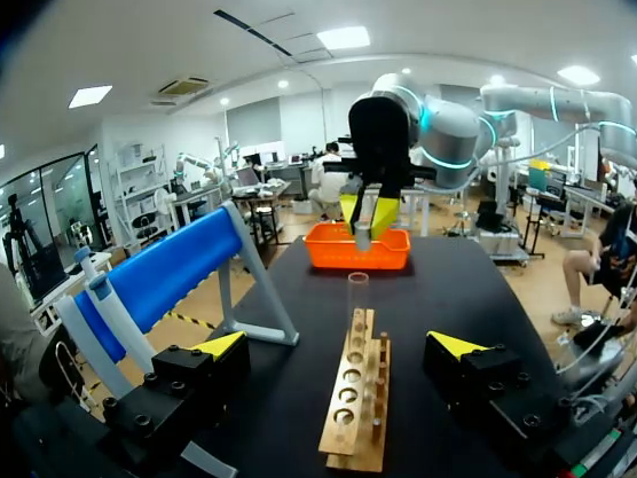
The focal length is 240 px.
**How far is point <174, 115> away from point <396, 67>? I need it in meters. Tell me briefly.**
~4.59m

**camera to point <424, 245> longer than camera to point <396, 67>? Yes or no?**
no

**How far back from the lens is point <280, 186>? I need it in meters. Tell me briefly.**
Around 2.38m.

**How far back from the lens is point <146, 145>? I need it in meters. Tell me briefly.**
Depth: 3.63m.

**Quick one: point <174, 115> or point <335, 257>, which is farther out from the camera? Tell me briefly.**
Point <174, 115>, by depth.

